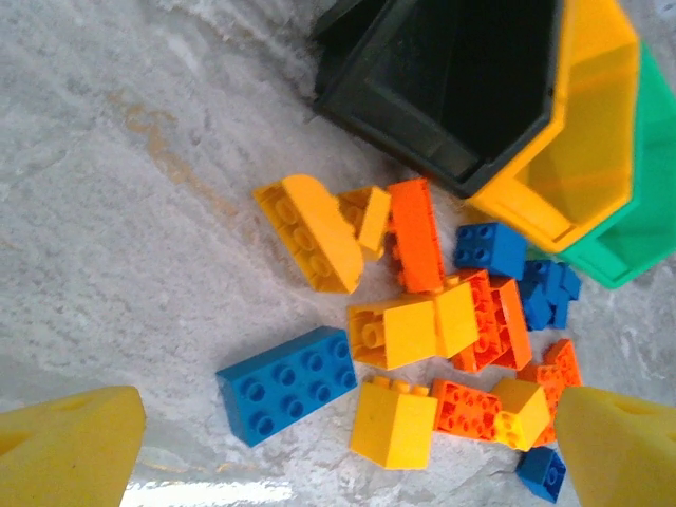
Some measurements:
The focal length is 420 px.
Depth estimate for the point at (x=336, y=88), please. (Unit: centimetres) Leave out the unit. 18.9
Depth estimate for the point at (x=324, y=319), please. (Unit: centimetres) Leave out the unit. 22.9
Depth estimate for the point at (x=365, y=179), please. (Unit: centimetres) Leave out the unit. 25.0
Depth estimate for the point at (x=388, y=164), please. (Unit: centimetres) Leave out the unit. 26.2
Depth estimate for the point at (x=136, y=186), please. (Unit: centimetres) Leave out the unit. 17.3
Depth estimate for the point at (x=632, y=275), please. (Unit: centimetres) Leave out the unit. 38.7
